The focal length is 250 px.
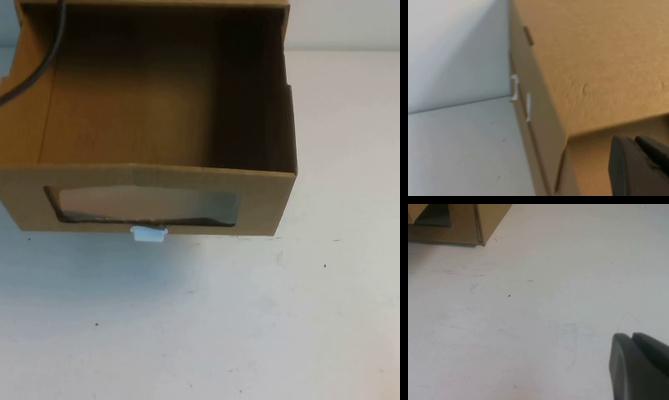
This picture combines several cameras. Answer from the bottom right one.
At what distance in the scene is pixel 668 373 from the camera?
7.0 cm

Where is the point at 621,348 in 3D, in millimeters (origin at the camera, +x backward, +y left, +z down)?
(-96, -34, 17)

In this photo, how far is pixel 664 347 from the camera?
94 mm

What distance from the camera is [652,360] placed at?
0.265ft

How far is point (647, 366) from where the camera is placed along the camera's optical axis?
0.075 metres

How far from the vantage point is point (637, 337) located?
0.351 feet

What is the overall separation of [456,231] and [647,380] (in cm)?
31.7

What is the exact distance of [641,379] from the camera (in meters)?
0.064

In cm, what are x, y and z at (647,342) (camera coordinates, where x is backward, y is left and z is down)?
(-9.9, -4.5, 1.5)

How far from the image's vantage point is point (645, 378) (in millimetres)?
65

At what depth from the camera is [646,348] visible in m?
0.093

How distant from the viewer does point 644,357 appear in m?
0.083

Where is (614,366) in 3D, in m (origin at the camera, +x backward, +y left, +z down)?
(-0.110, -0.035, 0.027)
